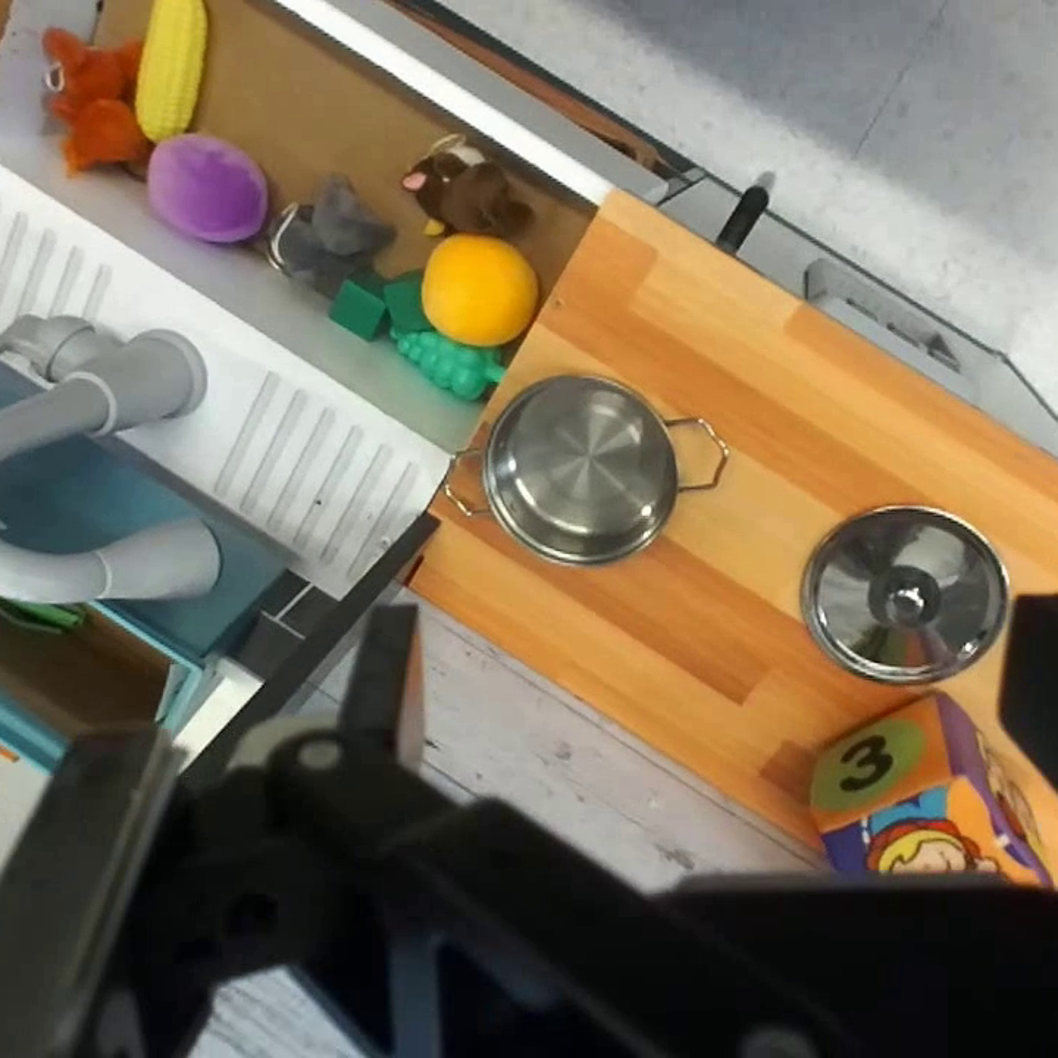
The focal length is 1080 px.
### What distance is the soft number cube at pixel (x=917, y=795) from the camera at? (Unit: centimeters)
49.6 centimeters

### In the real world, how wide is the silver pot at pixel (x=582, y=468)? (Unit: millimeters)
103 millimeters

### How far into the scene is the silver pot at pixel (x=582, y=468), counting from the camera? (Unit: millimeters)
563 millimeters

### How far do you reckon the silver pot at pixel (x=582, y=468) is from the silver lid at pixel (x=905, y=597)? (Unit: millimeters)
176 millimeters

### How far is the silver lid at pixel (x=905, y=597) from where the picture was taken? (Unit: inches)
21.4 inches

